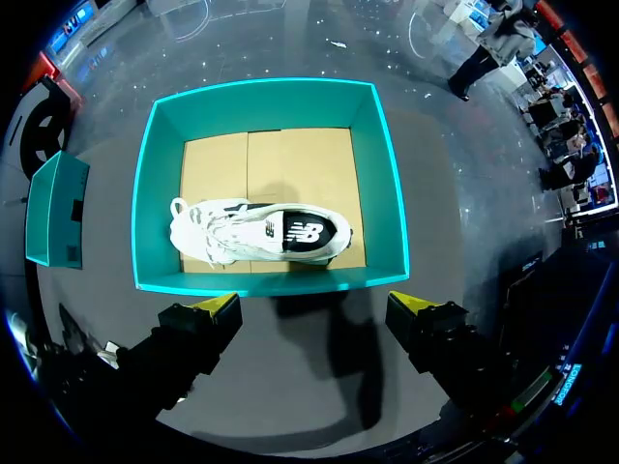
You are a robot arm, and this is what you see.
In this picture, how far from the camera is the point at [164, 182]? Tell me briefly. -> About 11.3 inches from the camera.
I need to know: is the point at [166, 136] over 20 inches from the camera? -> no
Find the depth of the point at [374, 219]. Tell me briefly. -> About 12.7 inches from the camera.
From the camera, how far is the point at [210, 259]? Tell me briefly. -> It's roughly 11.2 inches from the lens.
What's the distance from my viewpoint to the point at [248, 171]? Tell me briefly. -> Roughly 14.3 inches from the viewpoint.
